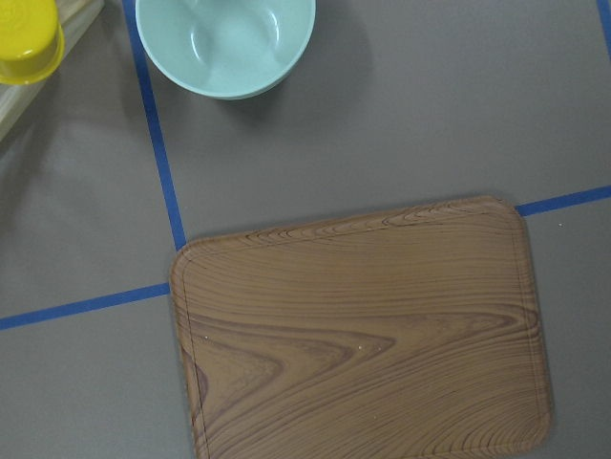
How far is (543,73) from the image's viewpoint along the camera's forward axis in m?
0.38

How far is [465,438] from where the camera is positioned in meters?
0.36

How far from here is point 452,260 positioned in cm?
36.5

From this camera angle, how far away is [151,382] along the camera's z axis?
38.3 cm

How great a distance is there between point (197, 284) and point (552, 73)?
35.2 cm

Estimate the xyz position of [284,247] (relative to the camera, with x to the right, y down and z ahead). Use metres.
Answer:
(-0.018, 0.013, 0.370)

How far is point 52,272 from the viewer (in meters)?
0.39

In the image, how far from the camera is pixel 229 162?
1.266ft

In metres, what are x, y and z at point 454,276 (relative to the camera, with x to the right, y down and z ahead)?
(0.122, 0.037, 0.364)

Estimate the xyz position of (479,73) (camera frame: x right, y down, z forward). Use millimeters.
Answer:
(150, -137, 382)

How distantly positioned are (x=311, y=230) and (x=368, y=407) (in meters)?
0.15

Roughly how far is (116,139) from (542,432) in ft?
1.43

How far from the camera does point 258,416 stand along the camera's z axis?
366mm

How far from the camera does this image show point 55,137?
1.278ft

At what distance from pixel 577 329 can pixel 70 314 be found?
43.6 centimetres

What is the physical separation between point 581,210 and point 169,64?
36.0 centimetres

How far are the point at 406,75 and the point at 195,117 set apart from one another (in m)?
0.19

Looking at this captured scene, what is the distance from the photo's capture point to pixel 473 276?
364 millimetres
